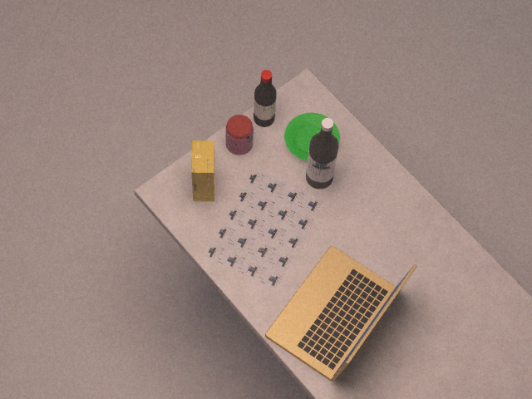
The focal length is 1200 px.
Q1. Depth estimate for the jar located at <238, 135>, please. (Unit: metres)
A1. 3.24 m.

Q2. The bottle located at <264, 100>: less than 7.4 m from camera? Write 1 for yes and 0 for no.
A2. 1

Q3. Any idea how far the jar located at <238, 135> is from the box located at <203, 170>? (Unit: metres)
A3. 0.18 m.

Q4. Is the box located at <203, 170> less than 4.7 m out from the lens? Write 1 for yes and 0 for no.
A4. 1

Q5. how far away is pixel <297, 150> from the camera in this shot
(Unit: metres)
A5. 3.33 m.

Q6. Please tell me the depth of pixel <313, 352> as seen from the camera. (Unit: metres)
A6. 3.08 m.

